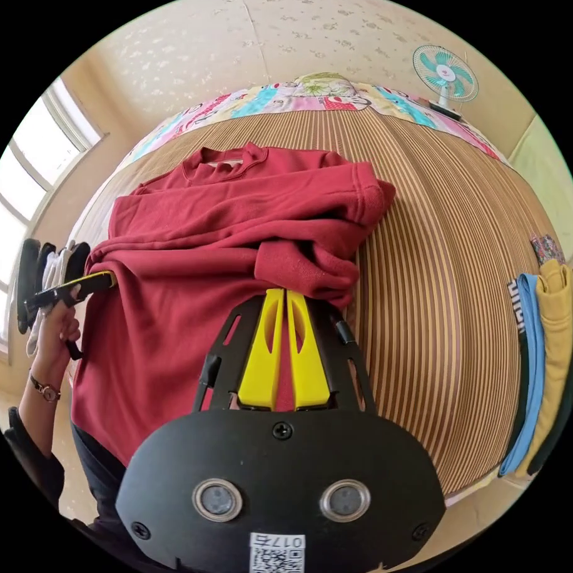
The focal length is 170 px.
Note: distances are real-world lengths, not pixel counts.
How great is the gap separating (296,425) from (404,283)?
0.587 ft

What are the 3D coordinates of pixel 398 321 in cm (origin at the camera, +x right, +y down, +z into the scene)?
(11.1, 3.4, 15.2)

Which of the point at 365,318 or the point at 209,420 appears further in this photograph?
the point at 365,318

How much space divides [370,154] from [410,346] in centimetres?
33.7

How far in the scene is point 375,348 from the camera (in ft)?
0.48

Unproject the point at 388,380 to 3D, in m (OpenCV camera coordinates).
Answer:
(0.097, 0.086, 0.134)

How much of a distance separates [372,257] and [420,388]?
0.15 m

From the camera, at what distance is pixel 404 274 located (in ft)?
0.55

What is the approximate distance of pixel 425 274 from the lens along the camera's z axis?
0.16m

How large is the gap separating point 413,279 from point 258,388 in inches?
7.42

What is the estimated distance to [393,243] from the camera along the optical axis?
183 mm

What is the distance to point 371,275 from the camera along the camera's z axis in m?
0.17

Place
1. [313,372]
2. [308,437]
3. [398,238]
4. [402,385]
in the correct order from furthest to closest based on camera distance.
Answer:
1. [398,238]
2. [402,385]
3. [313,372]
4. [308,437]

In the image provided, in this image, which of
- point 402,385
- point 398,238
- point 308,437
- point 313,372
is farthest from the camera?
point 398,238

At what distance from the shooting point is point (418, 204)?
0.20m

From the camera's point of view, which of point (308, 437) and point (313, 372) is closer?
point (308, 437)

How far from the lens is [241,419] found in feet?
0.14

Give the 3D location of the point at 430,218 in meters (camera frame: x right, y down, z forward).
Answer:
(0.204, -0.100, 0.190)

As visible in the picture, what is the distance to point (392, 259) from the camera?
17.6cm

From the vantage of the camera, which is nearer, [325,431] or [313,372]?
[325,431]

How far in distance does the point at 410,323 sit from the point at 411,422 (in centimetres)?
10.2

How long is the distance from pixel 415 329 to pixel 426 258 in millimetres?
90

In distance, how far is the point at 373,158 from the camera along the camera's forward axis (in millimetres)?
256
